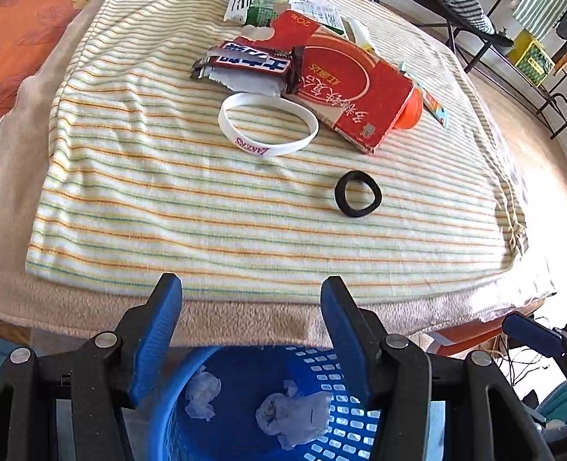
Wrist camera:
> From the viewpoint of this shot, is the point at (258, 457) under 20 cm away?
No
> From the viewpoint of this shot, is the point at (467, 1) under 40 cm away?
No
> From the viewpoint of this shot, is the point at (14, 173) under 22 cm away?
Yes
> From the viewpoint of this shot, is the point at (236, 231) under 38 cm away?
Yes
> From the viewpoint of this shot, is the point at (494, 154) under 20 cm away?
No
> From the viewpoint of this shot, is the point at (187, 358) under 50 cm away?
Yes
